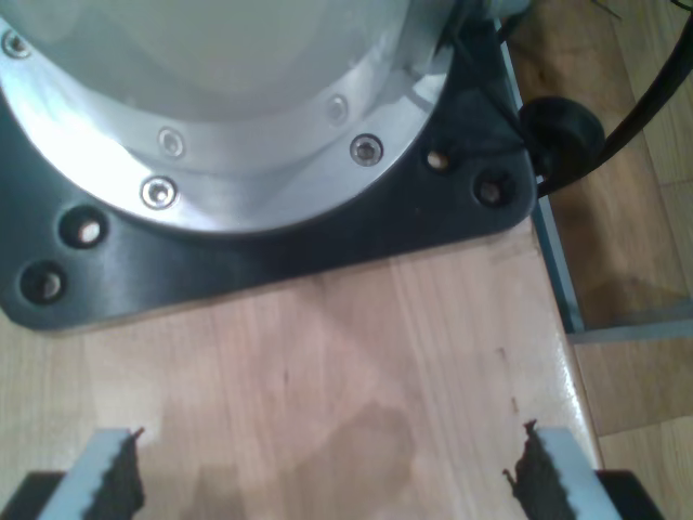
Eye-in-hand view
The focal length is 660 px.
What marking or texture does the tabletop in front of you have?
It has a pale wood grain with a few small dark marks.
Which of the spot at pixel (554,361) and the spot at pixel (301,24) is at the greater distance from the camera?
The spot at pixel (554,361)
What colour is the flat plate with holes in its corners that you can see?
Black
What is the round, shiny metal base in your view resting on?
It is resting on a flat plate with holes in its corners, which sits on the wooden tabletop.
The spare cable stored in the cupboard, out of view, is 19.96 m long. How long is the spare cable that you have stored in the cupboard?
19.96 m
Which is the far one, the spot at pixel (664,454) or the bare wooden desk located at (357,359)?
The spot at pixel (664,454)
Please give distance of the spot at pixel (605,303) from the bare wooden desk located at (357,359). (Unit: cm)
81.9cm
